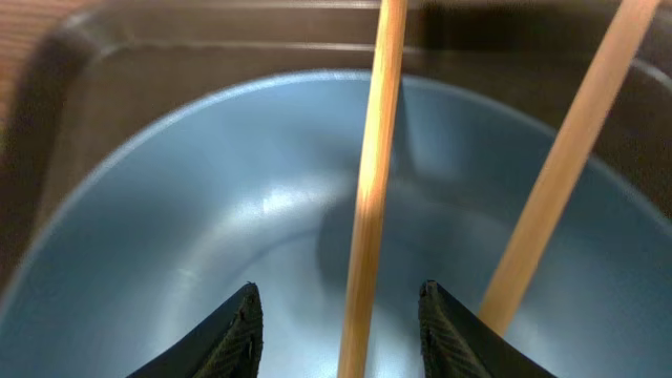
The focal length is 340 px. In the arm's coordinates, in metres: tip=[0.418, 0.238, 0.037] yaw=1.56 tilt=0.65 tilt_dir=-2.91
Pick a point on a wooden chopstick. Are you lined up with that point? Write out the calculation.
Wooden chopstick: pixel (607, 69)
Where the gripper would land, going straight down: (349, 296)
Gap right in the picture ≈ 0.067 m
Gap up in the picture ≈ 0.059 m
Picture right, in the arm's axes = (cos(yaw), sin(yaw)) = (cos(1.56), sin(1.56)) = (0.011, 1.000)
Picture up, in the arm's axes = (-sin(yaw), cos(yaw)) = (-1.000, 0.011)
Move = gap right × picture right + gap up × picture up = 0.067 × (0.011, 1.000) + 0.059 × (-1.000, 0.011) = (-0.058, 0.068) m
Goal = tip + move = (0.418, 0.238) + (-0.058, 0.068) = (0.360, 0.306) m
Distance to move = √((-0.058)² + 0.068²) = 0.089 m
Lined up (within 0.02 m)? 0.089 ≥ 0.02, so no
